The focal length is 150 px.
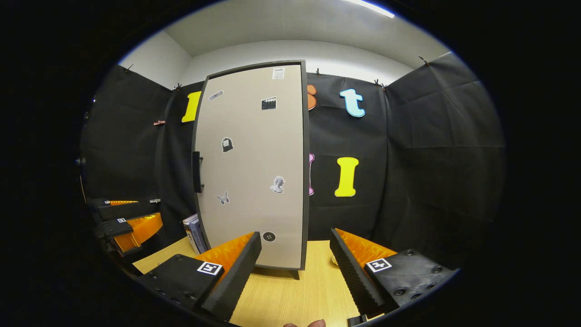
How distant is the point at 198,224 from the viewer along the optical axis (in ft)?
1.51

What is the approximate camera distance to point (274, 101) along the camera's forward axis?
0.33 m

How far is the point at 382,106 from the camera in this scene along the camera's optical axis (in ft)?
2.69

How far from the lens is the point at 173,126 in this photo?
2.573 feet

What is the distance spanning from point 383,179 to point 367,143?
0.29m

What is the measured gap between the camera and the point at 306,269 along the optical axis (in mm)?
455

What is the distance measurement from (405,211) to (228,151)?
0.89 metres

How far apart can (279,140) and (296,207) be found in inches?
7.14

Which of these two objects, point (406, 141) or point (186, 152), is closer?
point (406, 141)

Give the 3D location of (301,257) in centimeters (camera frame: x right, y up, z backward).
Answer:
(2.7, -28.5, -33.2)

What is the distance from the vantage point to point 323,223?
0.83m

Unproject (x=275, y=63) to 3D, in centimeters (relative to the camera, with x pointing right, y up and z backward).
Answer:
(-4.6, 34.3, -32.3)

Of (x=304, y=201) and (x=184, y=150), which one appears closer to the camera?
(x=304, y=201)

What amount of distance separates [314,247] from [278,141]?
0.63m

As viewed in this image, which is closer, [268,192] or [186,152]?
[268,192]

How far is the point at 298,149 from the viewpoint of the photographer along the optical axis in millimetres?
325

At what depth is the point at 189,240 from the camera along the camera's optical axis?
54.9 centimetres
